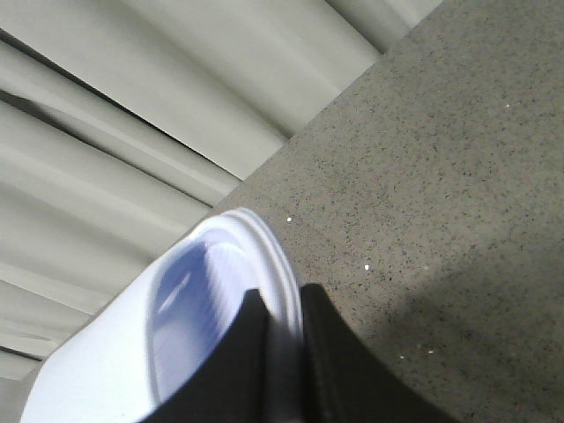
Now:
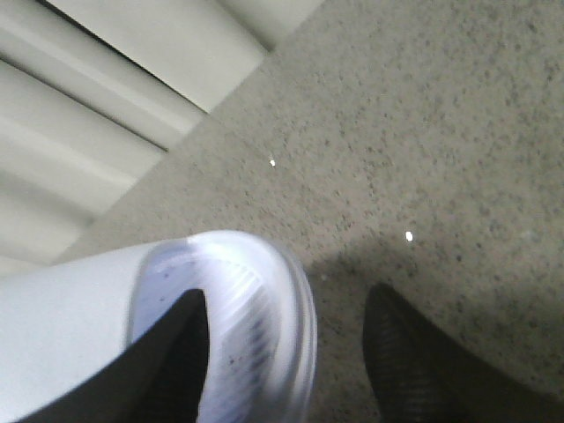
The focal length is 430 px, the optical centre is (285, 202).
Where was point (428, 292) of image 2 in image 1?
[373, 297]
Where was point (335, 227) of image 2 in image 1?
[326, 262]
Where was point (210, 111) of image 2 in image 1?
[244, 179]
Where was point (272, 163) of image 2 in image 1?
[288, 220]
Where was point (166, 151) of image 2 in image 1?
[212, 208]
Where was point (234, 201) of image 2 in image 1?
hidden
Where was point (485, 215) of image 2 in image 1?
[402, 255]
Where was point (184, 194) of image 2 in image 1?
hidden
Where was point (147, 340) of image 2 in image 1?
on the gripper
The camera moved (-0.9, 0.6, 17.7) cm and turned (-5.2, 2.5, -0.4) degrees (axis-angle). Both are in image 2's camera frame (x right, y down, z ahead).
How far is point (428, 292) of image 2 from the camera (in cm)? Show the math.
Match in image 1: (373, 297)
Lens distortion: small
With the camera's turn undone = (373, 297) rotated by (5.2, -2.5, 0.4) degrees = (352, 257)
Parallax in x = 352 - 428 = -76 px
Pixels from centre = 352 - 285 = 67 px
Depth = (focal length * move right - pixels from centre * move ahead) / parallax = (430 * (-0.9) - 67 * 17.7) / (-76) = (-387 - 1185.9) / (-76) = -1572.9 / (-76) = 20.7 cm
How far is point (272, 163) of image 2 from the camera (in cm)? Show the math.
Match in image 1: (288, 220)
Lens distortion: small
With the camera's turn undone = (288, 220) rotated by (5.2, -2.5, 0.4) degrees = (269, 181)
Parallax in y = 181 - 163 = 18 px
Pixels from centre = 181 - 202 = -21 px
Depth = (focal length * move down - pixels from centre * move ahead) / parallax = (430 * 0.6 - (-21) * 17.7) / 18 = (258 - (-371.7)) / 18 = 629.7 / 18 = 35.0 cm
